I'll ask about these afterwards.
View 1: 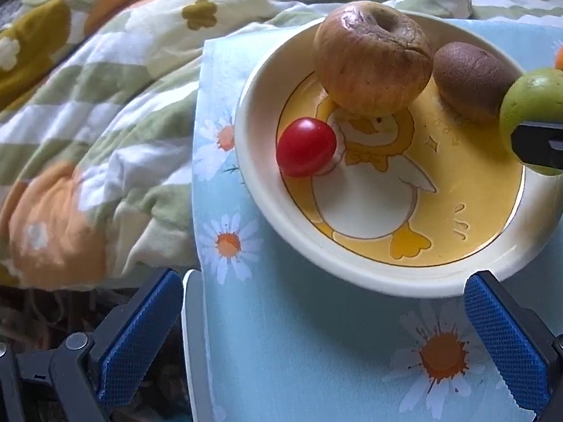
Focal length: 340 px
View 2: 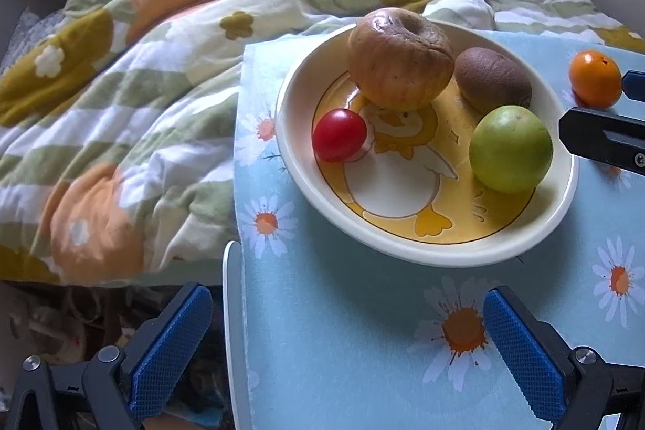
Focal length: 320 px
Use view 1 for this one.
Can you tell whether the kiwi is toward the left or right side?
right
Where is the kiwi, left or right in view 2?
right
